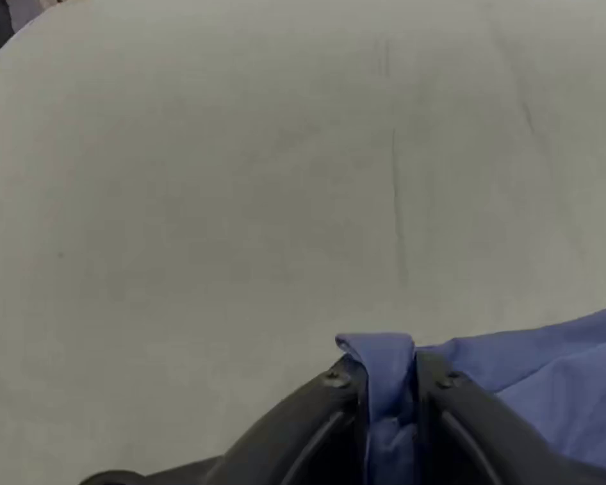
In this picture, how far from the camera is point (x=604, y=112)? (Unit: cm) 22.5 centimeters
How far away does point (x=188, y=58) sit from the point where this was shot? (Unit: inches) 13.6 inches
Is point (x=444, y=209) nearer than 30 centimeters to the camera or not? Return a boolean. True
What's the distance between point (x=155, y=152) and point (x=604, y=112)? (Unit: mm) 376 millimeters
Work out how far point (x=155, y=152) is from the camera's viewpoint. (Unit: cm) 25.9 centimeters
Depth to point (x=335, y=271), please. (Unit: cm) 18.2 centimeters
